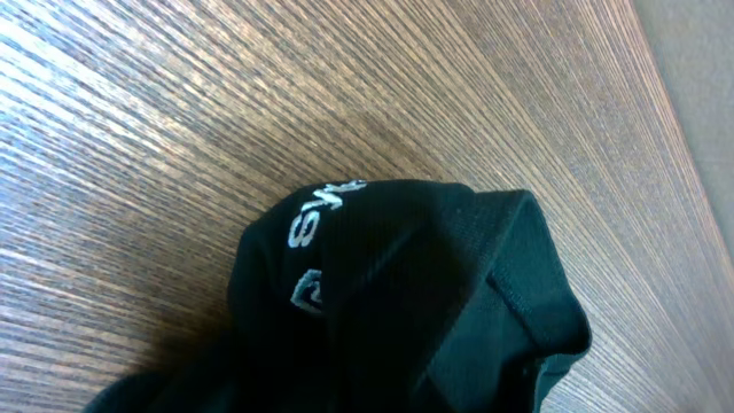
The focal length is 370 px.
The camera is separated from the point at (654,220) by 21.6 cm.
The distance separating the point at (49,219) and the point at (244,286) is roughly 3.7 cm.
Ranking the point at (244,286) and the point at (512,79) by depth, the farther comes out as the point at (512,79).
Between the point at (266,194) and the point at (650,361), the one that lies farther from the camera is the point at (650,361).
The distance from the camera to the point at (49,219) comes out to 6.4 cm.
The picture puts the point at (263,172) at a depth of 8.5 cm.
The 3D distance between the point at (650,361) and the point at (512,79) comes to 21.5 cm.
